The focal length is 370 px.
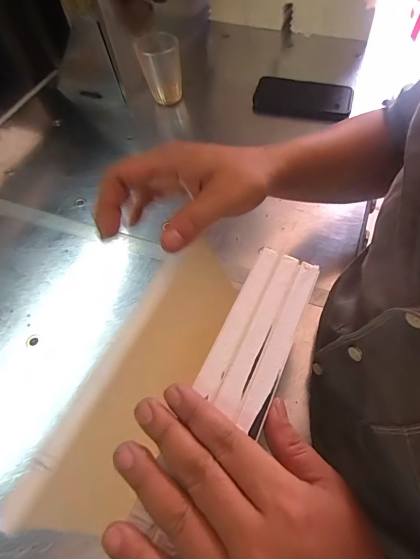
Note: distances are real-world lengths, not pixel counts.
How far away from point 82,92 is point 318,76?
463 mm

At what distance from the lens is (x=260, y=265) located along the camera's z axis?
0.285 meters

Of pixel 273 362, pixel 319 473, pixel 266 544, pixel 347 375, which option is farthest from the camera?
pixel 347 375

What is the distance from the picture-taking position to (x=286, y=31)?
0.688m

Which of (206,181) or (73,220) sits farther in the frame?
(73,220)

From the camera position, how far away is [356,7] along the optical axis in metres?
0.601

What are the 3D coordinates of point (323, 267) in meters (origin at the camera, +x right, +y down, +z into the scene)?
(0.144, -0.019, 0.440)

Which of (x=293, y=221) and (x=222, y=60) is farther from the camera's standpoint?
(x=222, y=60)

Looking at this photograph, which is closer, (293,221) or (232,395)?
(232,395)

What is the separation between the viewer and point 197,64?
0.732 metres

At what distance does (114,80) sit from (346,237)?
0.453 m

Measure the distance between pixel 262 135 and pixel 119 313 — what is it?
430 mm

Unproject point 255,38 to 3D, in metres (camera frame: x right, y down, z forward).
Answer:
(0.102, -0.505, 0.716)

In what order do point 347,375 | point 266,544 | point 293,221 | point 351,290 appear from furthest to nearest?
point 293,221 > point 351,290 > point 347,375 > point 266,544

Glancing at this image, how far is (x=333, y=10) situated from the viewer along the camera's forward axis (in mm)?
615

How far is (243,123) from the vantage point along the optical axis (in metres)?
0.645

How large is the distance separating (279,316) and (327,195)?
7.27 inches

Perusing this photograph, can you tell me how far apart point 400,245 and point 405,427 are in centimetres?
10.4

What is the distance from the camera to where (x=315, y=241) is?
458 millimetres

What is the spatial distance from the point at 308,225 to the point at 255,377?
28.3cm

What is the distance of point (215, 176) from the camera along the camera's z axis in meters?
0.275

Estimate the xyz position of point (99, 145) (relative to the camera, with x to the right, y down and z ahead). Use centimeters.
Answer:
(-18.2, -23.9, 65.1)

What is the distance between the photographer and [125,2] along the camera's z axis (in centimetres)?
54.5
